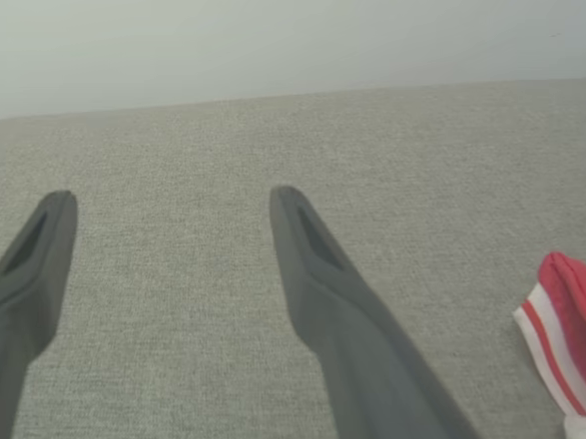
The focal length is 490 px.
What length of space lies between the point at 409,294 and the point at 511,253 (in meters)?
0.06

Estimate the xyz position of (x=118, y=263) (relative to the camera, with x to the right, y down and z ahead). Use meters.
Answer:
(-0.096, 0.025, 0.261)

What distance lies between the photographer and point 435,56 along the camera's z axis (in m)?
0.63

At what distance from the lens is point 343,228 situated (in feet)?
0.94

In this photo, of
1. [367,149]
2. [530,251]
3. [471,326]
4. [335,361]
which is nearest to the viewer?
[335,361]

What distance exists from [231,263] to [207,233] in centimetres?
2.9

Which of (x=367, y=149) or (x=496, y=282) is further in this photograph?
(x=367, y=149)

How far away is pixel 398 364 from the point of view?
2.77 inches

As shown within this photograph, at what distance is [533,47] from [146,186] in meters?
0.53

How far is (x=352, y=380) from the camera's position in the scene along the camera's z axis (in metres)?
0.07

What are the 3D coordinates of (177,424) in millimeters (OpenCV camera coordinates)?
(-46, 81, 196)

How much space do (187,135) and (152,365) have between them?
8.54 inches

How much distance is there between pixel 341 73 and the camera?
630mm

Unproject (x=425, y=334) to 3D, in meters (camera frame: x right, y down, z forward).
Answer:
(0.057, 0.050, 0.233)

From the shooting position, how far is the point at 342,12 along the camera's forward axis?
1.908 feet

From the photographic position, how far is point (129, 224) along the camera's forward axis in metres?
0.29

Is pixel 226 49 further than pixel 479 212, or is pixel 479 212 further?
pixel 226 49

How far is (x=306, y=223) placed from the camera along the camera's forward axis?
96 millimetres

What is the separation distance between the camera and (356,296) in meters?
0.08

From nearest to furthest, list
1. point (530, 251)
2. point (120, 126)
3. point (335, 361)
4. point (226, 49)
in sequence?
1. point (335, 361)
2. point (530, 251)
3. point (120, 126)
4. point (226, 49)

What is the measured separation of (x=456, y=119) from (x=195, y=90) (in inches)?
13.93

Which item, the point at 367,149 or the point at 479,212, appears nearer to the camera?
the point at 479,212

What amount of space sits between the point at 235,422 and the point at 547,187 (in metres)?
0.23
